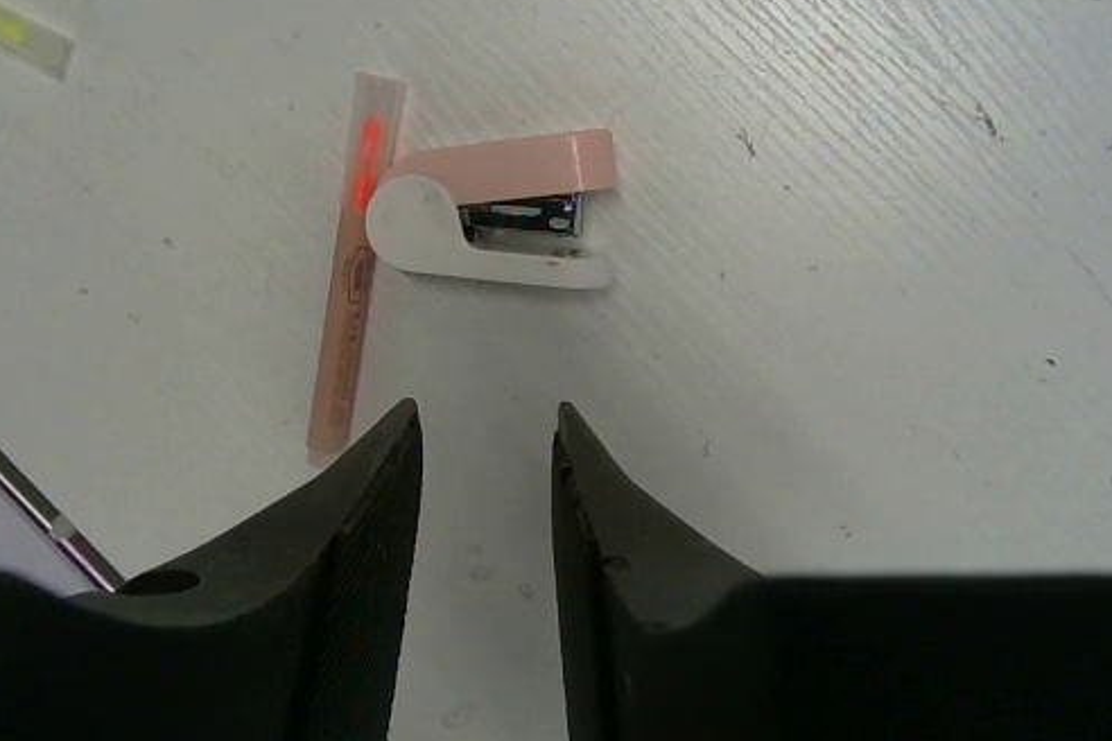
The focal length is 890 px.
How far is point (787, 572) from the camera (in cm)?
26.2
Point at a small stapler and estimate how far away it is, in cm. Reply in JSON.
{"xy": [473, 208], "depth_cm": 23.9}
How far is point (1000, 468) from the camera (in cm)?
24.5
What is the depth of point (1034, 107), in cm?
22.6
